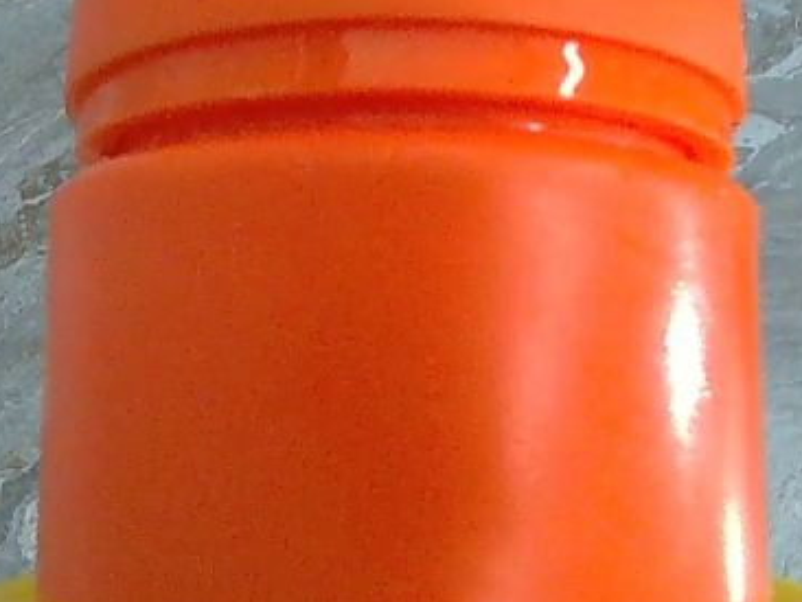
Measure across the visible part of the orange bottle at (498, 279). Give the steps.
Real span ≈ 5.0 cm
Opposite edges: (51, 279), (754, 279)
Span in pixels = 754 - 51 = 703 px
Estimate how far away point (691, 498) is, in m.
0.054
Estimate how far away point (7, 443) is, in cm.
31.8
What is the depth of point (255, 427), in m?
0.050
